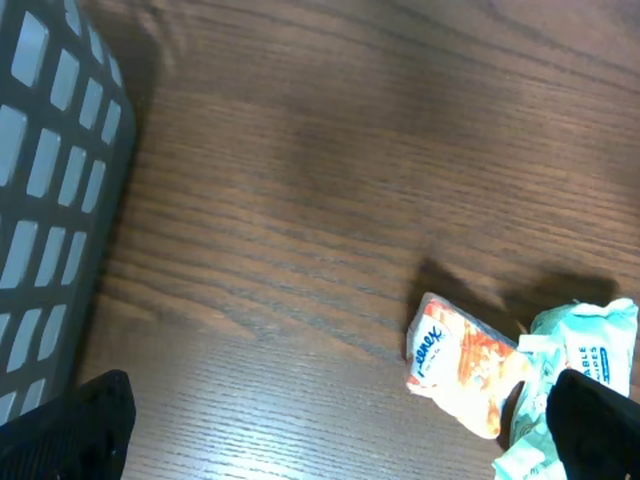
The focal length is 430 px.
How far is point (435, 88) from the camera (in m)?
0.273
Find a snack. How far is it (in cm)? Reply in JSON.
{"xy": [467, 366], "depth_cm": 21.5}
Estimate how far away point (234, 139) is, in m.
0.267
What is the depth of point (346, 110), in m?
0.271
